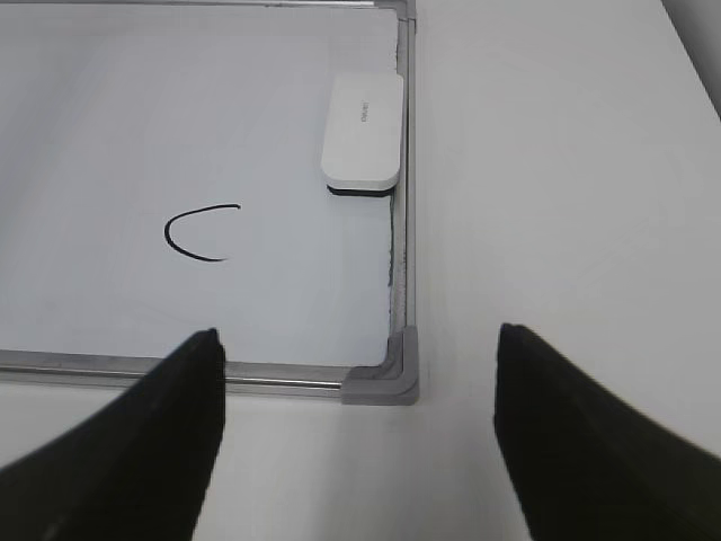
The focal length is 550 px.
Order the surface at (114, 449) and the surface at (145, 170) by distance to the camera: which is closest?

the surface at (114, 449)

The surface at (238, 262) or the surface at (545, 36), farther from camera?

the surface at (545, 36)

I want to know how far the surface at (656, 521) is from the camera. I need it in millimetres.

63 millimetres

